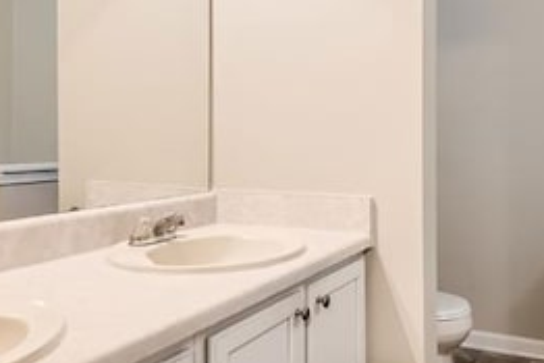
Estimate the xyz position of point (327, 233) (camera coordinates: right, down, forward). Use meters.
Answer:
(0.17, 0.15, 1.67)

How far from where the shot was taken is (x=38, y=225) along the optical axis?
1.42 m

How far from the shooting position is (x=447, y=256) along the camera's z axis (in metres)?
2.94

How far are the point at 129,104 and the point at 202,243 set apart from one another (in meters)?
0.49

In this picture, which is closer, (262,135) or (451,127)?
(262,135)

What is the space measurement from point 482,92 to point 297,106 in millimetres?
1437

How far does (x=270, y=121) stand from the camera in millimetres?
1810

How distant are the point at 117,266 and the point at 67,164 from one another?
14.5 inches

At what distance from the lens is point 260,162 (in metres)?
1.84

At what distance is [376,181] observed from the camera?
5.34 ft

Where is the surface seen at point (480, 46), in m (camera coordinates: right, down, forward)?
(1.06, -0.69, 2.76)

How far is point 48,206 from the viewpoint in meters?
1.49

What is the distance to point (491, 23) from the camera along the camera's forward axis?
272 centimetres

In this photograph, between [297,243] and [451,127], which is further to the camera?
[451,127]

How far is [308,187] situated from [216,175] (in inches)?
13.8

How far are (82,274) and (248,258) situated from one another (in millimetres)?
479

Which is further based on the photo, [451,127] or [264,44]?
[451,127]

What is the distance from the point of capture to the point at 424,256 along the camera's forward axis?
5.24 feet

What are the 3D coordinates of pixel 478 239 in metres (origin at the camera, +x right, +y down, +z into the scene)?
(1.06, 0.29, 2.85)

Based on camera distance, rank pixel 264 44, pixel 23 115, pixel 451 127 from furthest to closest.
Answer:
pixel 451 127 → pixel 264 44 → pixel 23 115

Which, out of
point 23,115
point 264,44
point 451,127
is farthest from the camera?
point 451,127

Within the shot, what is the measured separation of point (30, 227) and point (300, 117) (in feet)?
2.61

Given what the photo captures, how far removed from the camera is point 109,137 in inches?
67.2
